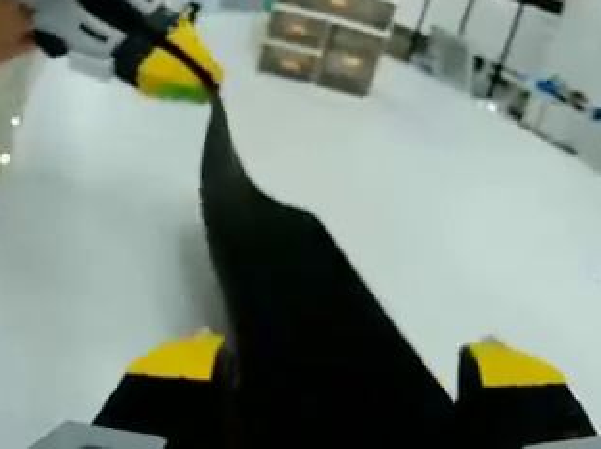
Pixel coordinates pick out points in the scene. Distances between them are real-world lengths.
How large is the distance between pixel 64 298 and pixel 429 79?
1.267 m

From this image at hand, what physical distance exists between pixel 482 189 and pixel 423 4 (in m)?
6.242

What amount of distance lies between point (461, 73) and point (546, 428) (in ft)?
8.608

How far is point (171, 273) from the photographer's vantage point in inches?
10.92

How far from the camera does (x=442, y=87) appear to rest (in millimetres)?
1185

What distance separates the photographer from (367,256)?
350mm

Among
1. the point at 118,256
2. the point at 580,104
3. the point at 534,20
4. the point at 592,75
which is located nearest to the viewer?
the point at 118,256

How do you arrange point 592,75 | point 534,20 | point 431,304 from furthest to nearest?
point 534,20 > point 592,75 > point 431,304

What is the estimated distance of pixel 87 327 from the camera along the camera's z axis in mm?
218

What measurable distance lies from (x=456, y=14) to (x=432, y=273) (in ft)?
20.933

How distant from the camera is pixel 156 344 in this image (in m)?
0.225

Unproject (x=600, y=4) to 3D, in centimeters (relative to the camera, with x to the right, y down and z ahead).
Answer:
(366.9, -260.0, 344.4)

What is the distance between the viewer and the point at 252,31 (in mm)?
1142

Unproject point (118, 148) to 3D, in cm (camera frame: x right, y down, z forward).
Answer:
(-19.3, -7.2, 39.2)

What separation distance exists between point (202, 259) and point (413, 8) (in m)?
6.610

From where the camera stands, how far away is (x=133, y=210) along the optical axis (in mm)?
321

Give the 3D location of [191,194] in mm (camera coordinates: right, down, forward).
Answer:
(-100, -25, 362)

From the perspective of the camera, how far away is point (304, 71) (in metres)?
0.734

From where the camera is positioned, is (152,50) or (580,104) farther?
(580,104)

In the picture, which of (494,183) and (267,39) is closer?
(494,183)

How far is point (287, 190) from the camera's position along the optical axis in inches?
16.19

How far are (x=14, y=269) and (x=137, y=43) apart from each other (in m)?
0.173
